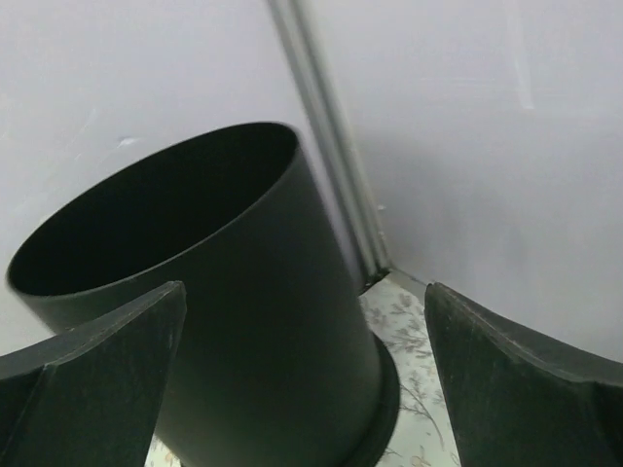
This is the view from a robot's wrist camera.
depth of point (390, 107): 371 mm
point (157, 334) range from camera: 122 mm
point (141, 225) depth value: 386 mm
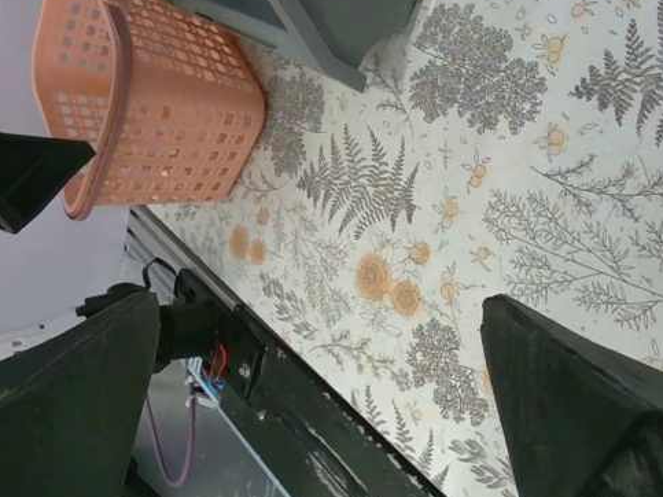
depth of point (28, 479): 84 mm
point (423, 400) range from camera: 464 mm
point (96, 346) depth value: 107 mm
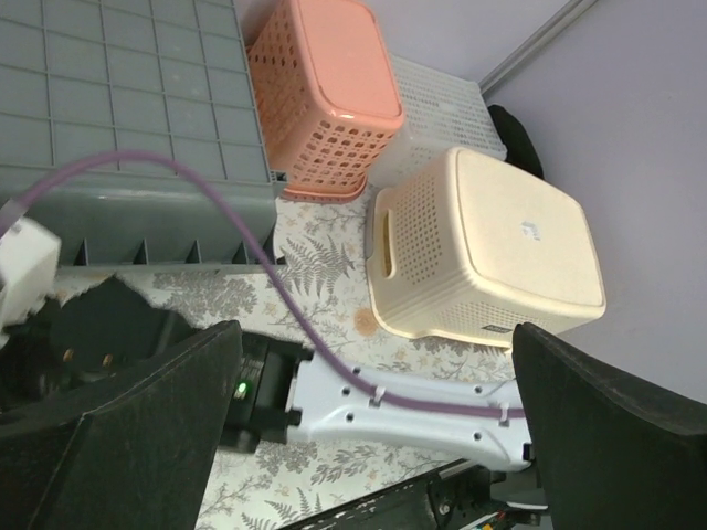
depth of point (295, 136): 659 mm
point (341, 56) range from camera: 663 mm
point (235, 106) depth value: 545 mm
